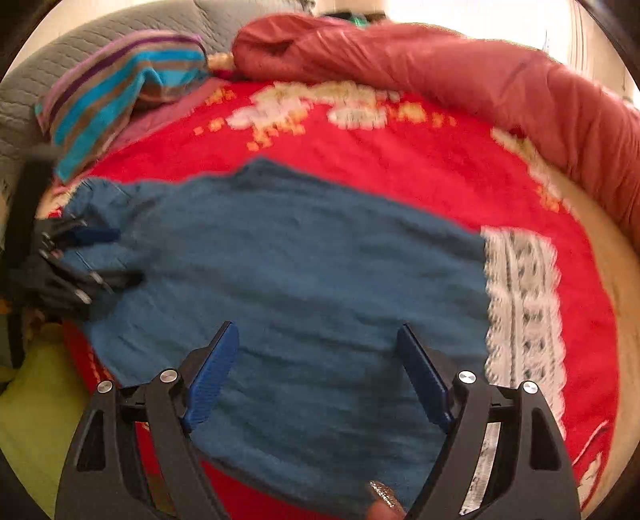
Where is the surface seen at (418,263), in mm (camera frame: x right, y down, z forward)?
(69, 0, 159)

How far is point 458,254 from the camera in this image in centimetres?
15.9

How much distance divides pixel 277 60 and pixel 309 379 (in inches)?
33.64

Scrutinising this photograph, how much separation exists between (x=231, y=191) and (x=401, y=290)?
176 mm

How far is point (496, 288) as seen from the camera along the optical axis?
13.4 centimetres

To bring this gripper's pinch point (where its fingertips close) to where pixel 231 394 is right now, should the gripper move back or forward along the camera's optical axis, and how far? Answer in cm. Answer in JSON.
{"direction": "back", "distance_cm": 2.2}

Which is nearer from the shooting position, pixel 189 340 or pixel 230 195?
pixel 189 340

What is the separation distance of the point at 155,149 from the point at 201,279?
0.40m

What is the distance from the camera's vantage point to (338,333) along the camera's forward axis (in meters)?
0.13

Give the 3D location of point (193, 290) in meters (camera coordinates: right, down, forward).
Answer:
(-0.084, 0.019, 0.150)

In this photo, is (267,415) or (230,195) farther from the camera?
(230,195)

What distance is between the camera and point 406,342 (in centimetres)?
10.4

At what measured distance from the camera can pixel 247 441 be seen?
0.09m

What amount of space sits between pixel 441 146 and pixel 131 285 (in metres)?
0.42

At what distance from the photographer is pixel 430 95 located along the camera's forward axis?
1.376 ft

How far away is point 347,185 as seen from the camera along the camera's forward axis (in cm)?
22.1

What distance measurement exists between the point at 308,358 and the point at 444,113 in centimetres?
52.7

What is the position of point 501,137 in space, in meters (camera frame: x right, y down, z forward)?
(0.369, -0.252, 0.340)

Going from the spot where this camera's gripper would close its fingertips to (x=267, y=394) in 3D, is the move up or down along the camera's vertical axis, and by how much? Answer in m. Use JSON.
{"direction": "down", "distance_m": 0.029}

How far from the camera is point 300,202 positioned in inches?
8.09

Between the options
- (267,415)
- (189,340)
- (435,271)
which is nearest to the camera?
(267,415)

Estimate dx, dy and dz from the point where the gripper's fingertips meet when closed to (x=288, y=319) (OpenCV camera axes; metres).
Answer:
(-0.017, -0.005, 0.006)

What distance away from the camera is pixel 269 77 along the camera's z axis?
60.2cm

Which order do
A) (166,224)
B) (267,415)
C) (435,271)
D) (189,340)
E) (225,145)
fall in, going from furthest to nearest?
(225,145) > (166,224) > (435,271) > (189,340) > (267,415)

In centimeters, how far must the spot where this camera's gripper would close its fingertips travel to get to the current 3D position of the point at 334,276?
4.0

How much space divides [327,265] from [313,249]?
0.02m

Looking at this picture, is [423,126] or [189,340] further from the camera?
[423,126]
